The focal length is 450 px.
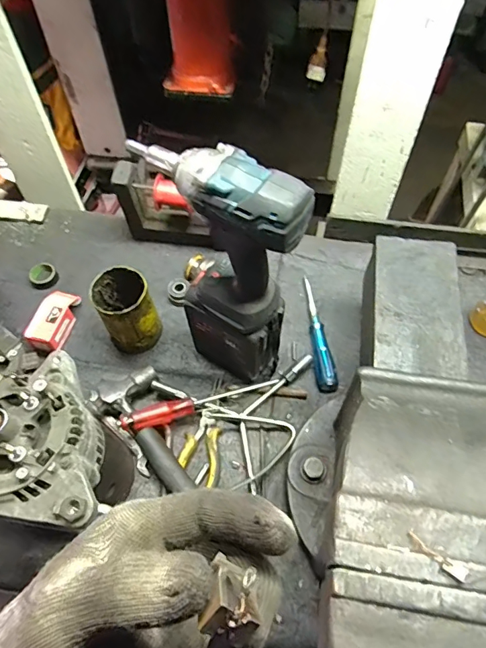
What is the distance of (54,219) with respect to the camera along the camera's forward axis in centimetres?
80.9

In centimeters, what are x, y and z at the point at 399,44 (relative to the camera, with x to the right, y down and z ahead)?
(21.1, -37.8, 61.4)

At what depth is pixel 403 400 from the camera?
0.419 meters

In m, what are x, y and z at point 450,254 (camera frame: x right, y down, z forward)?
(0.262, -0.088, 0.574)

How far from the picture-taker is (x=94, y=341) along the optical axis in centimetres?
69.2

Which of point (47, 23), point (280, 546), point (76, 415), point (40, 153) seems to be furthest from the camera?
point (47, 23)

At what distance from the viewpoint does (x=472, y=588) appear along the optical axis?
0.273m

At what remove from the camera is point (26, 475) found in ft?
1.243

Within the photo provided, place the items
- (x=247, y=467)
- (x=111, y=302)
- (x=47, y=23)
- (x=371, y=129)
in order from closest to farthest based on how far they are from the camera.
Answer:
(x=247, y=467), (x=111, y=302), (x=371, y=129), (x=47, y=23)

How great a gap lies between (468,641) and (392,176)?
0.710 m

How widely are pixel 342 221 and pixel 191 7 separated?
41.9 centimetres

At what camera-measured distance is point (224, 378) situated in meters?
0.652

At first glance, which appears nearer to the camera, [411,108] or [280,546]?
[280,546]

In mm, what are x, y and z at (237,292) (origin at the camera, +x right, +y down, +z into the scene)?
(-6, -36, 509)

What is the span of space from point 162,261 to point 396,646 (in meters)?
0.624

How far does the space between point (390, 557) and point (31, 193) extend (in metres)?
0.946

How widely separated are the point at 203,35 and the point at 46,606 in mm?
841

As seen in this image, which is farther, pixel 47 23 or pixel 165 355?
pixel 47 23

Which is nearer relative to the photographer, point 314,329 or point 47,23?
point 314,329

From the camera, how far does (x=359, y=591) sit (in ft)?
0.903

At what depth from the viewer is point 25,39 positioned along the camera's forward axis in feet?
3.753

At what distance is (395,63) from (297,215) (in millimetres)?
414

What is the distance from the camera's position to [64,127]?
1415 millimetres
